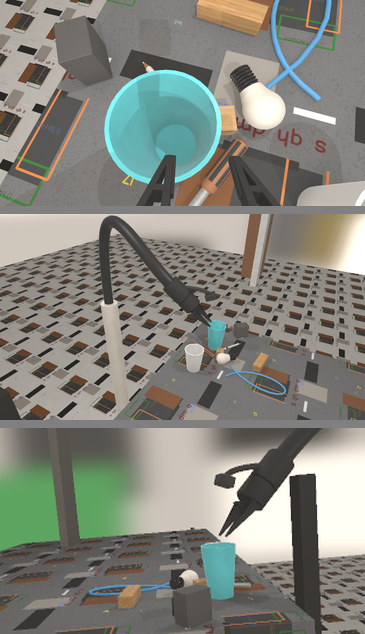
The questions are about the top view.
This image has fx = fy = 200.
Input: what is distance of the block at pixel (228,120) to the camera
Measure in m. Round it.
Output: approximately 0.21m
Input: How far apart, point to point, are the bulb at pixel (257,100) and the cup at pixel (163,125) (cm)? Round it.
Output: approximately 11cm
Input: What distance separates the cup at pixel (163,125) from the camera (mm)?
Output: approximately 225mm
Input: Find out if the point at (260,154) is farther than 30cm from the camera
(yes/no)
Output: no
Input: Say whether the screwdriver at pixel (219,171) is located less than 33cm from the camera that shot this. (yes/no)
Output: yes
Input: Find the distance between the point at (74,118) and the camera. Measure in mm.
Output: approximately 249mm
